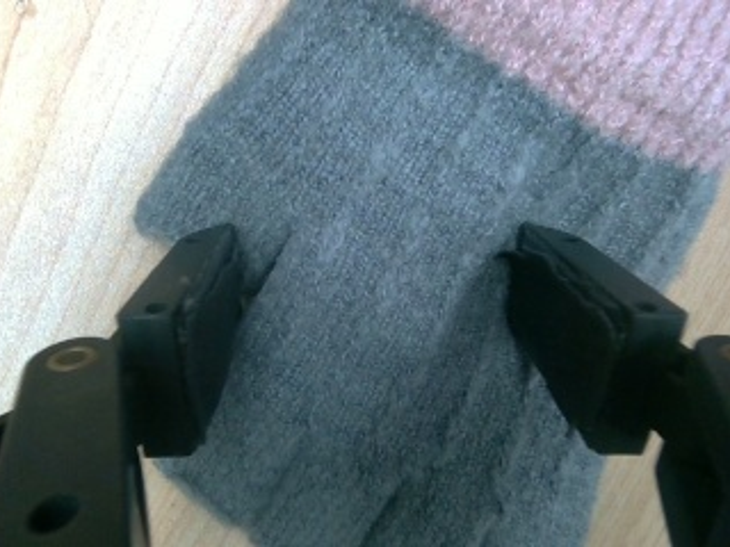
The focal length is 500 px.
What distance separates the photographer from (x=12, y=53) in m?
0.101

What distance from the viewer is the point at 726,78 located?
113mm

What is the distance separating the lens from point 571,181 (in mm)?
99

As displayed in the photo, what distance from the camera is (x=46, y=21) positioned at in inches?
4.00

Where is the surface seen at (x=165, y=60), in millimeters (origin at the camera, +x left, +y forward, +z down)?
(43, 104, -46)

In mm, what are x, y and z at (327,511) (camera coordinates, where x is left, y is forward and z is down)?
(7, 94, 46)

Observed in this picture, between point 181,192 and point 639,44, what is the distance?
0.103 metres

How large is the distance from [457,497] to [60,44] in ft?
0.408

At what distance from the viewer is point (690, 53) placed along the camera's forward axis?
11.1 cm

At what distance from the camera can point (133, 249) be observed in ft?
0.344

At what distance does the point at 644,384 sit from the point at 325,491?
5.8 centimetres

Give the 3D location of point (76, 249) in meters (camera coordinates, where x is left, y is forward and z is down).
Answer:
(0.062, 0.103, -0.005)

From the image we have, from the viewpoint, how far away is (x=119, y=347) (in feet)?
0.222

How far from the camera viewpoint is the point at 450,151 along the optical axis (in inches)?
3.75

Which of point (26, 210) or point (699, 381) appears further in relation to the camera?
point (26, 210)

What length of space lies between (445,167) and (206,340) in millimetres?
54

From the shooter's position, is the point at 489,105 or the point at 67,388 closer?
the point at 67,388

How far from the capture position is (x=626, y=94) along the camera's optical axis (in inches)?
4.27

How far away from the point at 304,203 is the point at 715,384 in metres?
0.068
